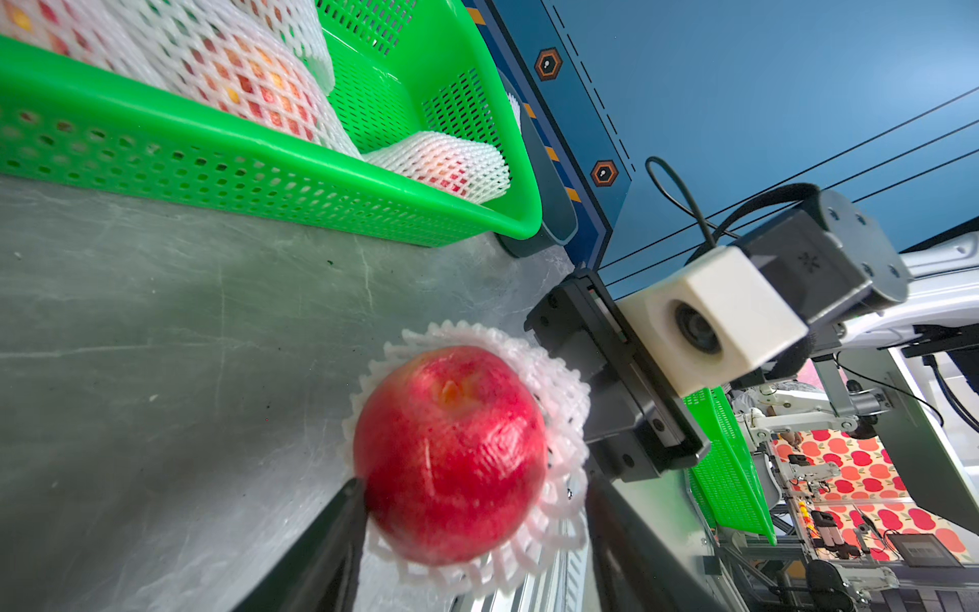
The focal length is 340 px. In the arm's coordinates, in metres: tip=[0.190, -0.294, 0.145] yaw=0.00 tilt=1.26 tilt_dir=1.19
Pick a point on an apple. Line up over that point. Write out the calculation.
Apple: at (450, 436)
Where the gripper would land: (479, 494)
Gap right in the image ≈ -0.019 m
Gap up in the image ≈ 0.010 m
Image right, in the arm's axes = (cos(yaw), sin(yaw)) = (cos(0.00), sin(0.00)) = (1.000, 0.000)
Image up, in the arm's axes = (-sin(yaw), cos(yaw)) = (0.000, 1.000)
Move = gap right × image right + gap up × image up = -0.019 × (1.000, 0.000) + 0.010 × (0.000, 1.000) = (-0.019, 0.010) m
Target = tip + move = (0.190, -0.294) + (-0.019, 0.010) = (0.171, -0.284) m
Distance to move = √((-0.019)² + 0.010²) = 0.021 m
Already lined up (within 0.02 m)? 0.021 ≥ 0.02, so no
